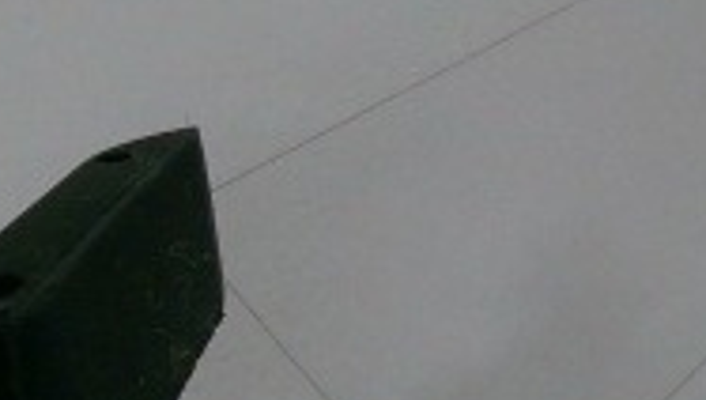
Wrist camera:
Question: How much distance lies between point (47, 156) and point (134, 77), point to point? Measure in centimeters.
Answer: Approximately 2.7cm.

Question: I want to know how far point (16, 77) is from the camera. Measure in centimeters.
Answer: Approximately 19.5cm.

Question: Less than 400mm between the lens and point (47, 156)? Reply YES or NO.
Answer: YES.

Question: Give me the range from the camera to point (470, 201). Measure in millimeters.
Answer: Approximately 176mm.

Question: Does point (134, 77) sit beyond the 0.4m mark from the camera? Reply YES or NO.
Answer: NO.

